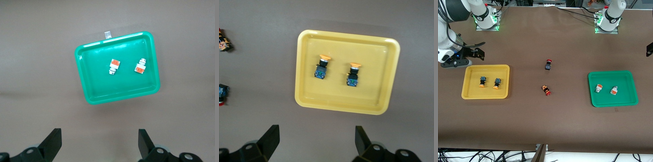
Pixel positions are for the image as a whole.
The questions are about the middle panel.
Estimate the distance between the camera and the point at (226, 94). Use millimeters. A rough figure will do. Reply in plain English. Around 507 millimeters.
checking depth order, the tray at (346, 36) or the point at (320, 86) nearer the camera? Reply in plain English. Looks like the tray at (346, 36).
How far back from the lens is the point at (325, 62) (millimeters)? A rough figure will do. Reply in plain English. Somewhere near 439 millimeters.
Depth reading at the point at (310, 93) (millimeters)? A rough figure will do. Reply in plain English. 488 millimeters or so.
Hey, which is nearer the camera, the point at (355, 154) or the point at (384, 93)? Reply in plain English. It's the point at (384, 93).
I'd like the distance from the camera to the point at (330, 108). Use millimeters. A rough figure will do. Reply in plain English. About 467 millimeters.
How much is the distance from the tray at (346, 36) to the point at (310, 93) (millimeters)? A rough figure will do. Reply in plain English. Looks like 239 millimeters.
